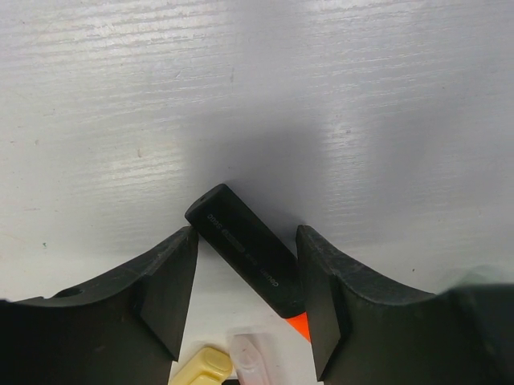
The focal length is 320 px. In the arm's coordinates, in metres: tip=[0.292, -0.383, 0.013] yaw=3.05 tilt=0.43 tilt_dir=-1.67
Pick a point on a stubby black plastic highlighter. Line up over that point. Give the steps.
Stubby black plastic highlighter: at (222, 218)
Spot straight below the gripper: (246, 231)
Offset right in the image ≈ -0.010 m
Offset up in the image ≈ 0.013 m
Image right, in the arm's axes = (cos(yaw), sin(yaw)) = (cos(3.05), sin(3.05)) = (-0.996, 0.091)
Image up, in the arm's axes = (-sin(yaw), cos(yaw)) = (-0.091, -0.996)
Move = offset right · image right + offset up · image up = -0.010 · (-0.996, 0.091) + 0.013 · (-0.091, -0.996) = (0.009, -0.014) m
Goal = tip + move = (0.292, -0.383) + (0.009, -0.014) = (0.301, -0.397) m
Distance to move = √(0.009² + (-0.014)²) = 0.017 m
Lined up already (within 0.02 m)? 0.017 < 0.02, so yes
